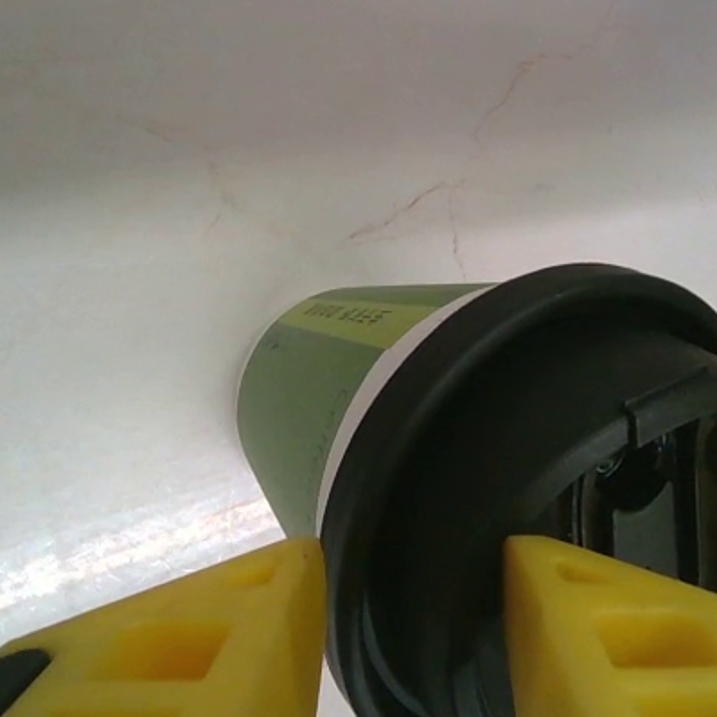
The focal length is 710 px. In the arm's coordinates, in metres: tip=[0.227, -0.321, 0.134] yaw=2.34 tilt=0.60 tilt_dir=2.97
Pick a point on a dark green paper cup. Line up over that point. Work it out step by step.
Dark green paper cup: pixel (320, 372)
Spot straight below the gripper: (413, 572)
Gap right in the image ≈ 0.007 m, ignoring height (the point only appears left of the landing spot because of the viewpoint)
Gap up in the image ≈ 0.018 m
Image right, in the arm's axes = (cos(yaw), sin(yaw)) = (cos(2.34), sin(2.34)) = (-0.696, 0.718)
Image up, in the arm's axes = (-sin(yaw), cos(yaw)) = (-0.718, -0.696)
Move = gap right × image right + gap up × image up = 0.007 × (-0.696, 0.718) + 0.018 × (-0.718, -0.696) = (-0.018, -0.008) m
Goal = tip + move = (0.227, -0.321) + (-0.018, -0.008) = (0.209, -0.329) m
Length of the move = √((-0.018)² + (-0.008)²) = 0.01970 m
Lined up already (within 0.02 m)? 0.01970 < 0.02, so yes
